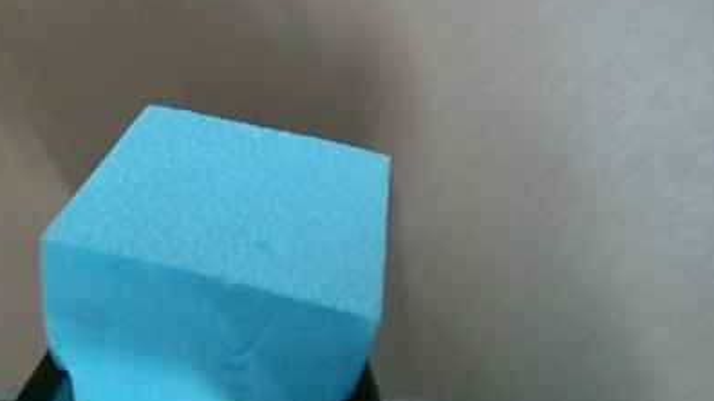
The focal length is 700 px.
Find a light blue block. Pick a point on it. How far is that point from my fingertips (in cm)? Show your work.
Where the fingertips would meet: at (211, 382), depth ≈ 16.4 cm
Light blue block: at (210, 264), depth ≈ 11.5 cm
Ahead = object depth - fingertip depth = 11.5 - 16.4 = -4.9 cm
Right of the fingertips ≈ 0.3 cm
Down from the fingertips ≈ -3.8 cm
Total distance = √(ahead² + right² + down²) = √((-4.9)² + 0.3² + (-3.8)²) = 6.2 cm
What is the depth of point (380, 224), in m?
0.131
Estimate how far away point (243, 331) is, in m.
0.115
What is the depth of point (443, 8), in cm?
16.9
